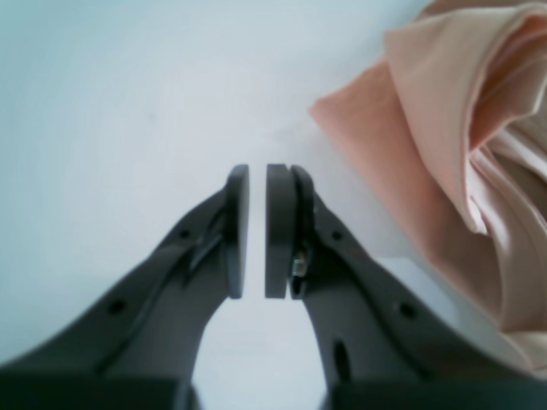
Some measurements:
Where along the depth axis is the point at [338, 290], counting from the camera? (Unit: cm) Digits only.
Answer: 7.8
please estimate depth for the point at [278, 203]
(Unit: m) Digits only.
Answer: 0.096
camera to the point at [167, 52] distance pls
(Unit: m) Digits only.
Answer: 0.250
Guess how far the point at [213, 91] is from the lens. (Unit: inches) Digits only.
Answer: 9.3
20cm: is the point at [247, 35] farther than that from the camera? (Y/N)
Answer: Y
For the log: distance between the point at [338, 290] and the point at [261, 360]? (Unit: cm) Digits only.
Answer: 12.8
